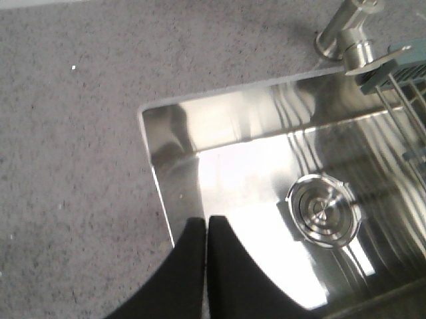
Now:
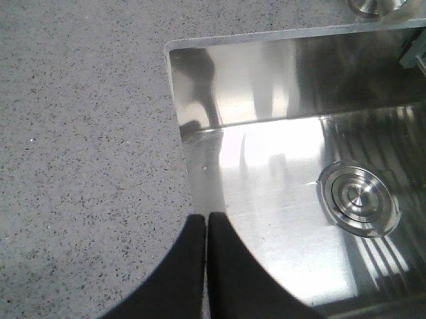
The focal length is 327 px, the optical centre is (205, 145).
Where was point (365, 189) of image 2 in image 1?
[329, 202]
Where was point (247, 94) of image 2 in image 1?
[220, 128]
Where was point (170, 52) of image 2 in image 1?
[143, 112]
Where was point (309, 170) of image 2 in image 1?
[278, 188]
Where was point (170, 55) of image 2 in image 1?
[143, 114]
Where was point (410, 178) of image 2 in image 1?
[368, 187]
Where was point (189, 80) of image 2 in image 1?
[164, 128]
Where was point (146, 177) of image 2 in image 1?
[136, 262]
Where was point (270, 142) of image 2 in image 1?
[243, 164]
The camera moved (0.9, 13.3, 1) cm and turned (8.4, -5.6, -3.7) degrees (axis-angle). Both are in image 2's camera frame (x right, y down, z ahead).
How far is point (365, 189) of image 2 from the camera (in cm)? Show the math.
In image 1: (329, 202)
Lens distortion: small
With the camera's turn undone = (329, 202) rotated by (-8.4, 5.6, 3.7) degrees = (367, 267)
Parallax in y = 267 - 189 = 78 px
Pixels from centre = 267 - 145 = 122 px
Depth = (focal length * move down - pixels from centre * move ahead) / parallax = (327 * 13.3 - 122 * 1) / 78 = (4349.1 - 122) / 78 = 4227.1 / 78 = 54.2 cm
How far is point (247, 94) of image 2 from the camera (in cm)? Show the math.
In image 1: (220, 128)
Lens distortion: small
With the camera's turn undone = (220, 128) rotated by (-8.4, 5.6, 3.7) degrees = (252, 178)
Parallax in y = 178 - 94 = 84 px
Pixels from centre = 178 - 145 = 33 px
Depth = (focal length * move down - pixels from centre * move ahead) / parallax = (327 * 13.3 - 33 * 1) / 84 = (4349.1 - 33) / 84 = 4316.1 / 84 = 51.4 cm
